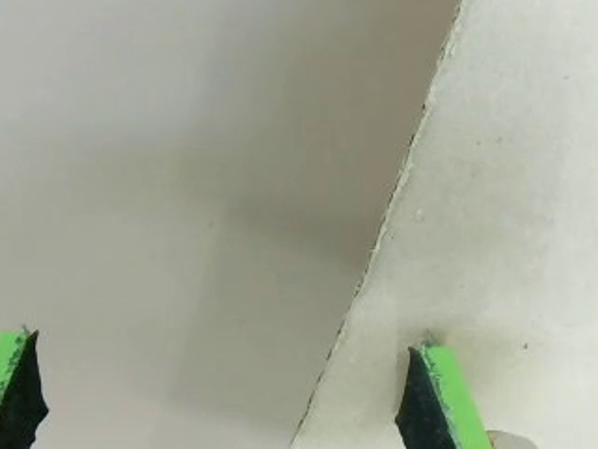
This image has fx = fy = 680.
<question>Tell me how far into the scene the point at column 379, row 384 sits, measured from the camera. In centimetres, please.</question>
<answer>around 15.0 cm</answer>
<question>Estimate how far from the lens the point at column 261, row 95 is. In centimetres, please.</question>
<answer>around 25.5 cm</answer>
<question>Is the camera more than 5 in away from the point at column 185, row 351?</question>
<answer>yep</answer>
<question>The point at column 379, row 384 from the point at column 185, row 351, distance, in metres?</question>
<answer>around 0.156 m</answer>
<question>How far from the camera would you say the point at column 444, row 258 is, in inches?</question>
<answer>around 5.6 in</answer>
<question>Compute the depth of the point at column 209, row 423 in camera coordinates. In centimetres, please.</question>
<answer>around 30.1 cm</answer>
